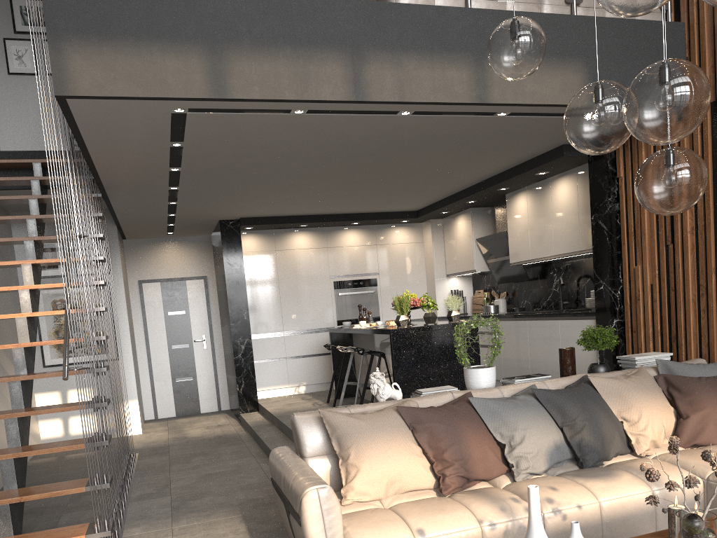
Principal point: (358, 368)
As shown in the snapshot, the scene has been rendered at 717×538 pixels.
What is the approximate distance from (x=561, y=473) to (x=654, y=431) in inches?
27.9

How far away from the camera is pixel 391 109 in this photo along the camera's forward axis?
4.03 meters

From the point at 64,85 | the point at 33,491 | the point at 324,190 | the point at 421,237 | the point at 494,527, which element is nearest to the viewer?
the point at 494,527

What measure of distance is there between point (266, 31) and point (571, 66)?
2.12m

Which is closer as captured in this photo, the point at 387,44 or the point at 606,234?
the point at 387,44

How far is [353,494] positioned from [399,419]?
19.4 inches

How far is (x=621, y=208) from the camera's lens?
210 inches

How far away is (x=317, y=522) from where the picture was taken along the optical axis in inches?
104

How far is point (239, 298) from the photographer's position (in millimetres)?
8001

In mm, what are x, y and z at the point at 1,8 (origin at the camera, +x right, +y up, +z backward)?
(-4170, 4199, -7150)

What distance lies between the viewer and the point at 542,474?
11.0ft

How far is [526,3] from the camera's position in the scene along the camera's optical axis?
422cm

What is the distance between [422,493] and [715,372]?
2.16 meters

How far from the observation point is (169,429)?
26.5 feet

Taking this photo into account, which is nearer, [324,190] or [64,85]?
[64,85]

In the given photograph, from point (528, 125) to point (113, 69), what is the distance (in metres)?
2.97

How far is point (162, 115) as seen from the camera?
3.76 meters

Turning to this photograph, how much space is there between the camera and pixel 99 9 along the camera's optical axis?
334 centimetres

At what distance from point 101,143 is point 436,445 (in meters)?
3.08

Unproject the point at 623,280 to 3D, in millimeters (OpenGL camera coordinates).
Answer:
(2337, 778, -5403)

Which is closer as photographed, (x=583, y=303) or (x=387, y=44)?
(x=387, y=44)

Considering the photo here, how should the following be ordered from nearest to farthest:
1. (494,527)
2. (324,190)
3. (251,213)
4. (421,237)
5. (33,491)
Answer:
(494,527) < (33,491) < (324,190) < (251,213) < (421,237)

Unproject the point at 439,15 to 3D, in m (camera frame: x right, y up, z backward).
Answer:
(0.52, 2.27, -3.93)
